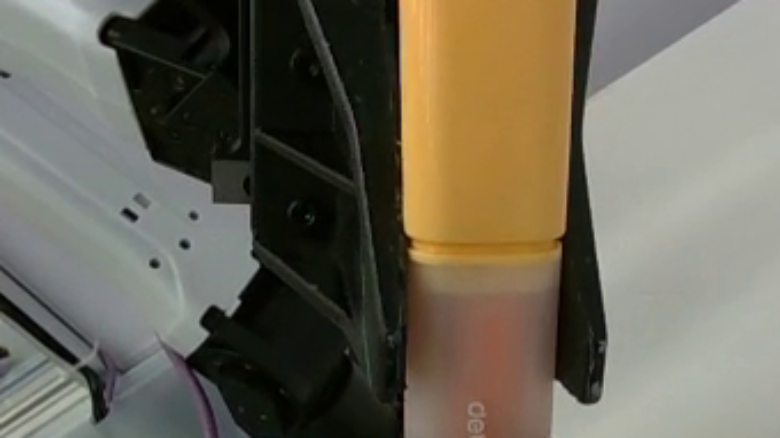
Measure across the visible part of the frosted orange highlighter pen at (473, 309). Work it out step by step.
Real size ≈ 2.1 cm
Edge pixels: (409, 309), (556, 309)
Size in the image = 556 - 409 = 147 px
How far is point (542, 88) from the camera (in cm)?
11.8
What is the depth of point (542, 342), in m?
0.133
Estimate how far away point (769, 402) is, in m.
0.447
